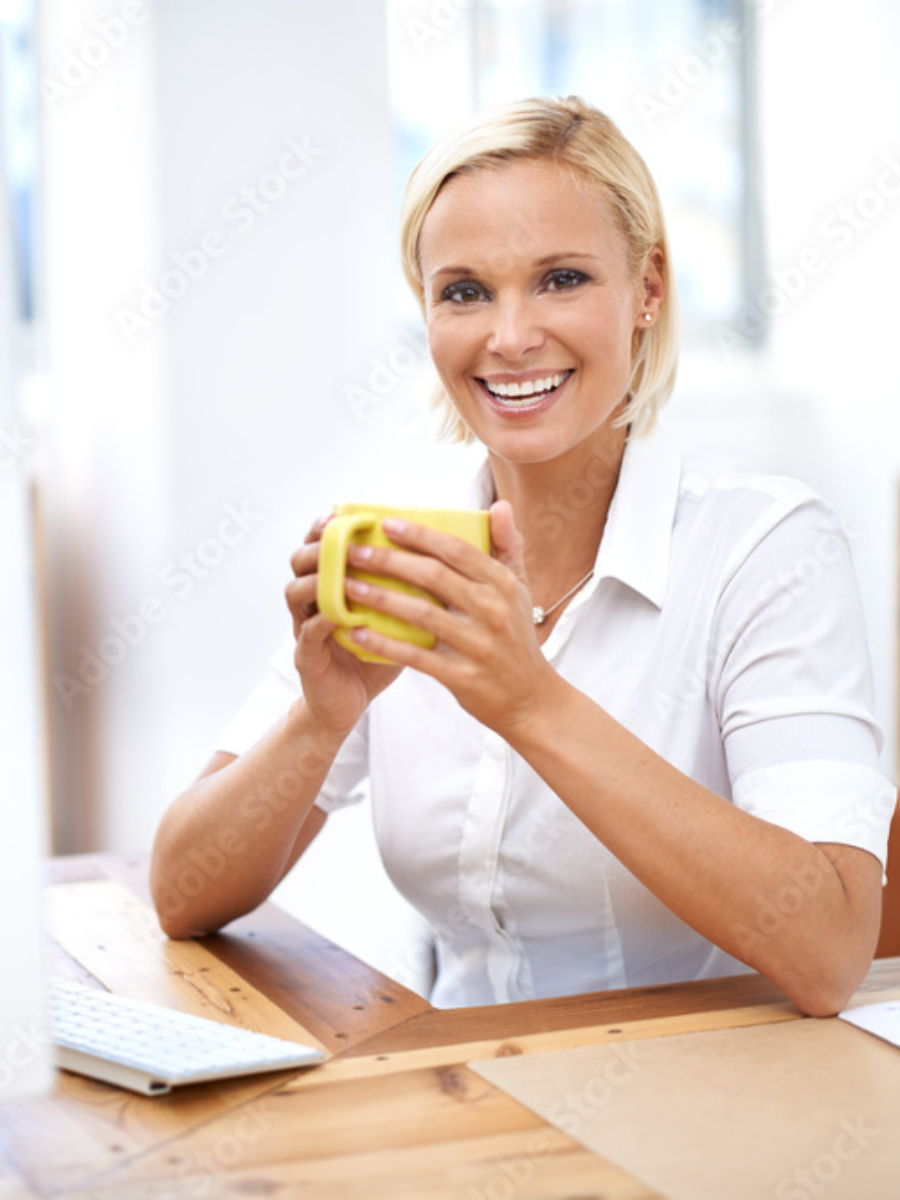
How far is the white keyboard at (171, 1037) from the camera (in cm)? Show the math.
Edge pixels: (50, 987), (323, 1060)
Real span ≈ 17.6 cm
Apparent span = √((323 - 50)² + (1060 - 987)²) = 283 px
Focal length ≈ 1590 px
Depth = focal length · real span / apparent span = 1590 · 17.6 / 283 = 98.9 cm
